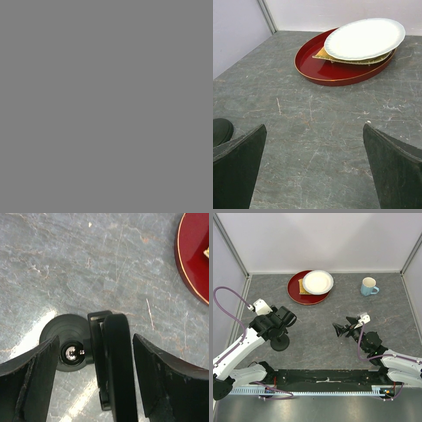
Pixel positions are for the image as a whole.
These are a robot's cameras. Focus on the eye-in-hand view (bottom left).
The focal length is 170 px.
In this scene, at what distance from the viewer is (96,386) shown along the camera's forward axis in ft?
1.122

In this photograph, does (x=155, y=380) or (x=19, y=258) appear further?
(x=19, y=258)

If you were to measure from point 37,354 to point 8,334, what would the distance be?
0.859 ft

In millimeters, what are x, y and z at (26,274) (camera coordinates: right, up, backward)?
(-155, 86, -331)

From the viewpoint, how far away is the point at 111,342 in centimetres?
10.5

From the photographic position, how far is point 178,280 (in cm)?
39.6

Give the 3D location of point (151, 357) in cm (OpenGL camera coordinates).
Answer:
(2.7, -2.3, -10.0)

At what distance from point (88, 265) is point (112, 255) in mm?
58

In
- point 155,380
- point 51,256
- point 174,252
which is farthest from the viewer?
point 174,252

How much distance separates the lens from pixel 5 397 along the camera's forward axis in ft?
0.203

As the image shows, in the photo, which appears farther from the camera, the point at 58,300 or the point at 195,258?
the point at 195,258

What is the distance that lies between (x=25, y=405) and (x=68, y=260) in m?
0.315

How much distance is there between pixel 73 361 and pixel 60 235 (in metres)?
0.286

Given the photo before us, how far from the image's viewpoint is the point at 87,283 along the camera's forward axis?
354 millimetres

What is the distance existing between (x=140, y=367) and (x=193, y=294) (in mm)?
335

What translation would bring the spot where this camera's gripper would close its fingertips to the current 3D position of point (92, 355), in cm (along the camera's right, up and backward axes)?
(-0.4, -1.8, -1.6)

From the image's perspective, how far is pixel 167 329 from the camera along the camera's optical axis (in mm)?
382

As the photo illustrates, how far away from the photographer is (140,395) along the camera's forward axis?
0.359 m

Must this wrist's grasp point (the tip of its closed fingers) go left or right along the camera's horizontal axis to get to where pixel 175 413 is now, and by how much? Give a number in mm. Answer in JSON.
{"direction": "right", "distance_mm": 38}

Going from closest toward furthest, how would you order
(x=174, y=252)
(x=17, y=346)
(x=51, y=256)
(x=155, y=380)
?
(x=155, y=380)
(x=17, y=346)
(x=51, y=256)
(x=174, y=252)

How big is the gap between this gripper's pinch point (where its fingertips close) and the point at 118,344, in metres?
0.047

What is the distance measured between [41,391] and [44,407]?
0.013 meters

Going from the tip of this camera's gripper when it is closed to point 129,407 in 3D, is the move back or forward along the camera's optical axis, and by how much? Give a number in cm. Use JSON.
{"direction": "back", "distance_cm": 4.8}

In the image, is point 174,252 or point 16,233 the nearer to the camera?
point 16,233

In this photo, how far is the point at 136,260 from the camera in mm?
379

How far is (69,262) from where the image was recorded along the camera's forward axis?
1.147 feet

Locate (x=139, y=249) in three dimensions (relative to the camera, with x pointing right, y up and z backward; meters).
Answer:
(0.078, 0.151, -0.382)
